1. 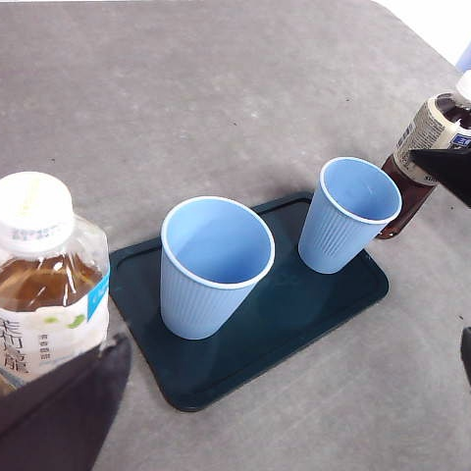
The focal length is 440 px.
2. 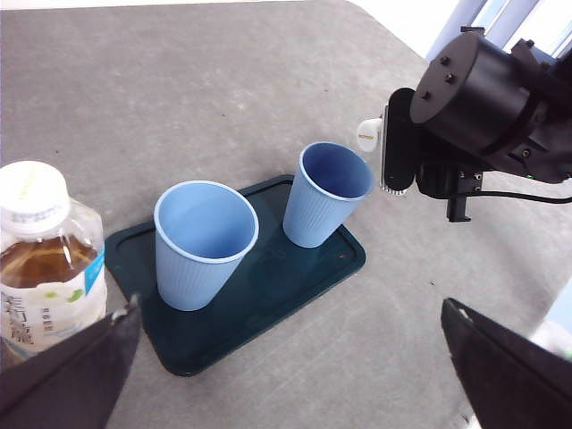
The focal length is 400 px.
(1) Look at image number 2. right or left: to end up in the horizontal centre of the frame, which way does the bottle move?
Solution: Right.
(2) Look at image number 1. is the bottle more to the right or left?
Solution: Left.
